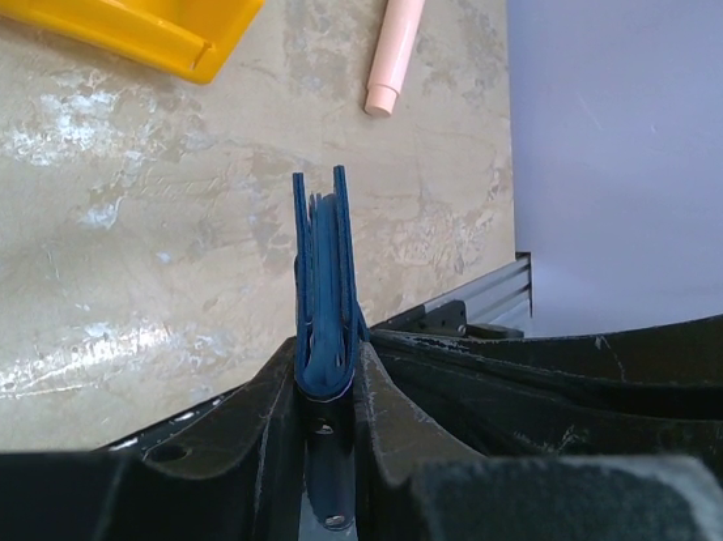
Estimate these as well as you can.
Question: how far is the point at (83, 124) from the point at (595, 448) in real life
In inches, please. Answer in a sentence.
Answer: My estimate is 12.0 inches.

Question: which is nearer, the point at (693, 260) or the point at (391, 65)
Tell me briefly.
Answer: The point at (391, 65).

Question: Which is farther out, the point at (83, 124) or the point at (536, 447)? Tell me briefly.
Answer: Probably the point at (83, 124).

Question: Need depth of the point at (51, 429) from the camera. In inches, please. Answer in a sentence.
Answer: I'd estimate 11.4 inches.

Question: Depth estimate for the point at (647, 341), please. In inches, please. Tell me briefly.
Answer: Around 4.8 inches.

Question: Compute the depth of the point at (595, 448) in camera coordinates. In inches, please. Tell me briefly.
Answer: Around 4.3 inches.

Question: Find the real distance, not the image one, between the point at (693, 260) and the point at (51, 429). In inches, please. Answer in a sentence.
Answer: It's about 26.5 inches.

